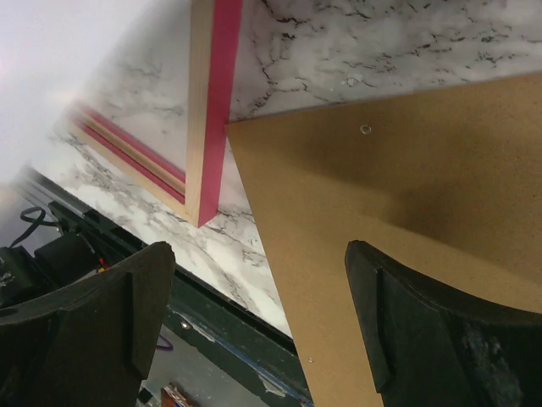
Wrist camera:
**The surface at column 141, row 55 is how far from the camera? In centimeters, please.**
About 22.0 cm

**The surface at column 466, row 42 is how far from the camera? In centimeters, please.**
About 11.5 cm

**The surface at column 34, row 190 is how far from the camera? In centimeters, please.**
About 53.0 cm

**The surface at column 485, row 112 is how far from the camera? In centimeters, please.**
About 12.0 cm

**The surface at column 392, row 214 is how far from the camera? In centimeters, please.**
About 16.1 cm

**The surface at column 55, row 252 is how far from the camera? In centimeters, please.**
About 42.0 cm

